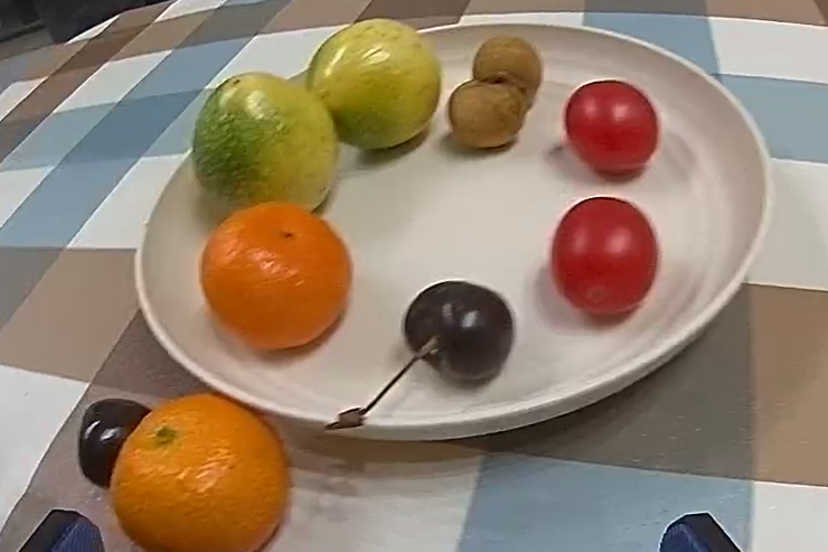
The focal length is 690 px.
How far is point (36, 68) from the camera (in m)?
0.488
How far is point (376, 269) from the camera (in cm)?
21.1
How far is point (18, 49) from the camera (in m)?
2.226
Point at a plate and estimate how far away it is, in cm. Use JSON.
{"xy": [431, 211], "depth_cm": 22.5}
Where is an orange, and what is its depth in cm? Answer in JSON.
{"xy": [200, 484], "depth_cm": 13.8}
